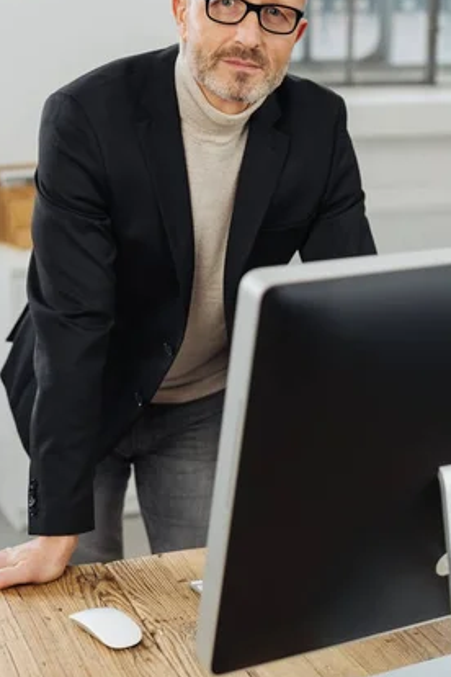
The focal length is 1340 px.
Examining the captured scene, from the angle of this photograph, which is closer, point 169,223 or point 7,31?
point 169,223

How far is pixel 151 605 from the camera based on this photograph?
1.68m

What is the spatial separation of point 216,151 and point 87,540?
700 millimetres

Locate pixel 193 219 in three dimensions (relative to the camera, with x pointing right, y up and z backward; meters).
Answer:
(-0.05, 0.18, -2.05)

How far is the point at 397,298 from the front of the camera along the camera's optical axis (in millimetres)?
1198

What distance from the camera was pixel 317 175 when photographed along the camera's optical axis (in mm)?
2093

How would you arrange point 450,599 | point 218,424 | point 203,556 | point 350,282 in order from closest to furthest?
point 350,282 < point 450,599 < point 203,556 < point 218,424

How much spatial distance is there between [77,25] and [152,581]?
2.70 meters

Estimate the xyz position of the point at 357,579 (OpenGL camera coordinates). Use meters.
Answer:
(0.13, -0.23, -1.31)

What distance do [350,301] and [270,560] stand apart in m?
0.25

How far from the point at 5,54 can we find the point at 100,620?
2.78 metres

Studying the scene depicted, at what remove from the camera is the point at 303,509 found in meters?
1.23

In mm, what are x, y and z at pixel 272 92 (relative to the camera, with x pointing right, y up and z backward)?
(70, 371, -2011)

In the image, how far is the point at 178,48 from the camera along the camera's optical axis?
2092mm

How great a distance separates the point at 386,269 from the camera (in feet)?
3.89

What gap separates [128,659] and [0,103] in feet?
9.27

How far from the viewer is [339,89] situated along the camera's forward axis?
4727 mm

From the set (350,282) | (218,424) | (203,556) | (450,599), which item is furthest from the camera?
(218,424)

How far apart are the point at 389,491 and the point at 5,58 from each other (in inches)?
121

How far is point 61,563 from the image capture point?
5.78 feet

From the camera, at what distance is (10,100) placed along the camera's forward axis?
4087 mm

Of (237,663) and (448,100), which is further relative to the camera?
(448,100)

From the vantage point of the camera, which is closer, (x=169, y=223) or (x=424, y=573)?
(x=424, y=573)
